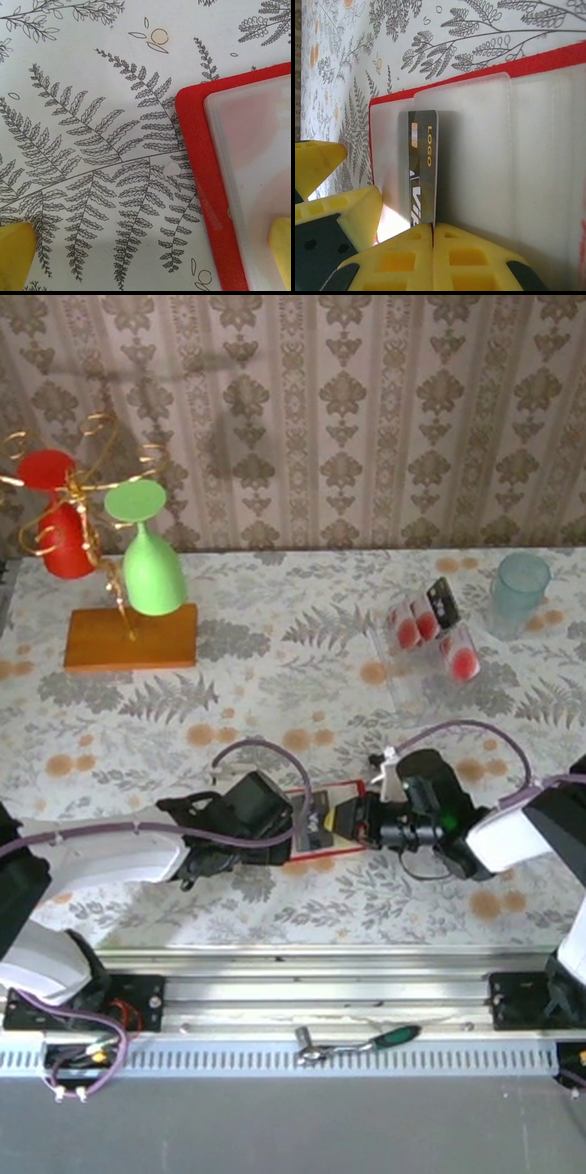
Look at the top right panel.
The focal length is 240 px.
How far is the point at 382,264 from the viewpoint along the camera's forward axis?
69 millimetres

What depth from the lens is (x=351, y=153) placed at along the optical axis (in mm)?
227

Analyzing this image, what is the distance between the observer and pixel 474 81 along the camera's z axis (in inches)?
3.66

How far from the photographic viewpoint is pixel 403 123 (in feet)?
0.44

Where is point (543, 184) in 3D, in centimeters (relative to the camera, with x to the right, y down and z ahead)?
(3.0, 1.1, 7.1)

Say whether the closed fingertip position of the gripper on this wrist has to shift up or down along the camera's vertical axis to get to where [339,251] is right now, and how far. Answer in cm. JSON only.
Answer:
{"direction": "down", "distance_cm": 2.0}

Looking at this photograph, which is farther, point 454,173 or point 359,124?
point 359,124

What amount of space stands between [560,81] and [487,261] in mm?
54

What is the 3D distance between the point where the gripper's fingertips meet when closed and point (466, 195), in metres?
0.02

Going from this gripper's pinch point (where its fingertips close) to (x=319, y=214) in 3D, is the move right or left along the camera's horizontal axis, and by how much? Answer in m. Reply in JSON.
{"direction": "left", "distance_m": 0.059}

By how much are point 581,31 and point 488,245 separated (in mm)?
66

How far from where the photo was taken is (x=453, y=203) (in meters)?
0.10

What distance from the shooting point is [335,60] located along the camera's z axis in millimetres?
269

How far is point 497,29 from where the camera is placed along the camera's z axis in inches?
3.43

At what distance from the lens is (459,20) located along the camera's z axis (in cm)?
10.3

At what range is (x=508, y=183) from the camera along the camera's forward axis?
3.17 inches

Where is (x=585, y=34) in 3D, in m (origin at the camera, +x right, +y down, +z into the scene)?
(0.039, -0.030, 0.064)

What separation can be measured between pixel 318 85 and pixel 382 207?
0.28 metres

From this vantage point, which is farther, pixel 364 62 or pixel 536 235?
pixel 364 62

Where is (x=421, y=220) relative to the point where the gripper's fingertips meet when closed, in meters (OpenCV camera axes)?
(-0.006, -0.001, 0.017)

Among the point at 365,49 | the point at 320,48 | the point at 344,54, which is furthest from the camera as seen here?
the point at 320,48

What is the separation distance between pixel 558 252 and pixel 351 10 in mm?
250

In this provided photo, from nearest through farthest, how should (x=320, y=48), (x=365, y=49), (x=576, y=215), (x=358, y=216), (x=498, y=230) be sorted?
(x=576, y=215)
(x=498, y=230)
(x=358, y=216)
(x=365, y=49)
(x=320, y=48)

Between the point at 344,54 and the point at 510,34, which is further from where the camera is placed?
the point at 344,54

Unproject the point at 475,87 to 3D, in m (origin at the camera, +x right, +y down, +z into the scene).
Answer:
(0.013, -0.022, 0.091)

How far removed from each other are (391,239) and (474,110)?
2.16 inches
